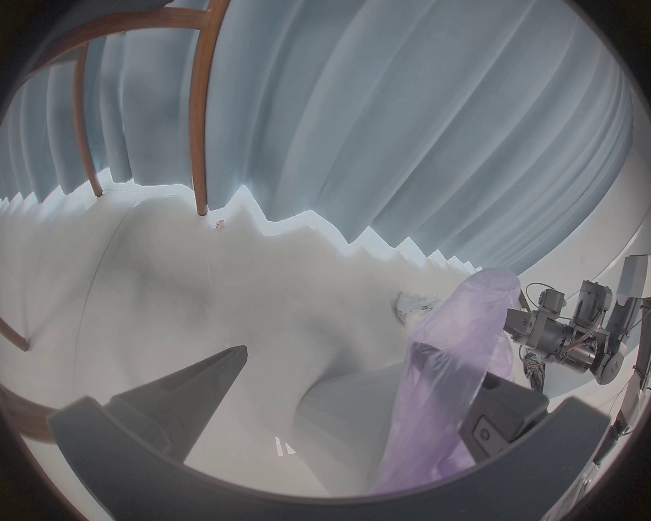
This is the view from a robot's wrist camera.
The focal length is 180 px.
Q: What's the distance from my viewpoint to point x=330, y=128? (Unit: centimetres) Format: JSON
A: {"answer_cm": 29.0}
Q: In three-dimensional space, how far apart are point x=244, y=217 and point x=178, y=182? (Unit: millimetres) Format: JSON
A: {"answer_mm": 199}
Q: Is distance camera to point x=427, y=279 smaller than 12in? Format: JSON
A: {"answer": false}
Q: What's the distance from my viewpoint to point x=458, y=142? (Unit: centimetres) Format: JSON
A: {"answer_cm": 30.9}
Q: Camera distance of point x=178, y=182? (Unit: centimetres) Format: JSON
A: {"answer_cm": 33.6}
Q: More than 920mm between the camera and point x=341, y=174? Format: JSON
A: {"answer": false}
